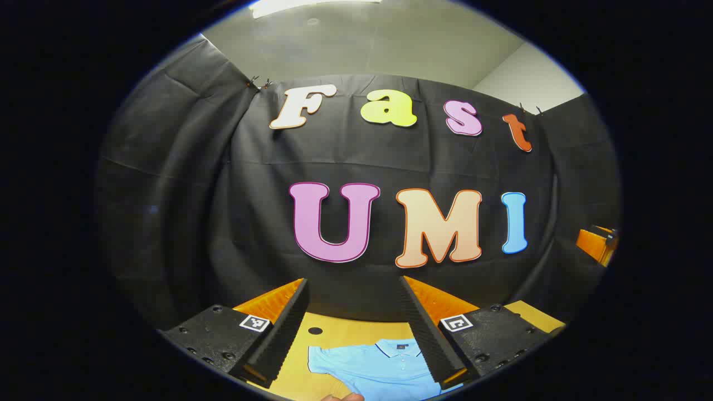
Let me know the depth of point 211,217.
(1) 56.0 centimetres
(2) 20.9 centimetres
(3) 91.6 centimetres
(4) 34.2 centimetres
(1)
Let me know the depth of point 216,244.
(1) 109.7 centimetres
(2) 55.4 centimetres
(2)
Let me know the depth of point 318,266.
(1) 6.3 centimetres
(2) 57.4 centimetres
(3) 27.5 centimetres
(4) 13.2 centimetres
(2)
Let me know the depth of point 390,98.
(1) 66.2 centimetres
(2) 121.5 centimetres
(1)
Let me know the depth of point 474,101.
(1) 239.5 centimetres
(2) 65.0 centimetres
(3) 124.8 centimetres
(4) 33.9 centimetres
(2)
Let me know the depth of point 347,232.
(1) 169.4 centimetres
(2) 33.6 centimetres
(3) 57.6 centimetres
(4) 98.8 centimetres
(3)
